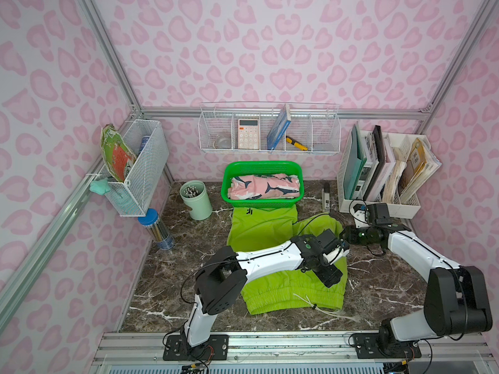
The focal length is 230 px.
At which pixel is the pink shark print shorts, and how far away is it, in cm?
(276, 186), 100.6 cm
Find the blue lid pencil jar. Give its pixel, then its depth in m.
(156, 230), 0.879 m
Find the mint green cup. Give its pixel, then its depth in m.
(195, 194), 0.951 m
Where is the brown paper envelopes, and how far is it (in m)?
(423, 164), 0.923 m
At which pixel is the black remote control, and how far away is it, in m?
(326, 207), 1.079 m
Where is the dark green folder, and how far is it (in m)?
(356, 163), 0.879 m
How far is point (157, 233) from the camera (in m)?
0.897
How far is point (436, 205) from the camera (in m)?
0.977
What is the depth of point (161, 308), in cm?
83.6
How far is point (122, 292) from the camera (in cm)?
87.9
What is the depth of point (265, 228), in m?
1.014
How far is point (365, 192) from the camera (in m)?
1.020
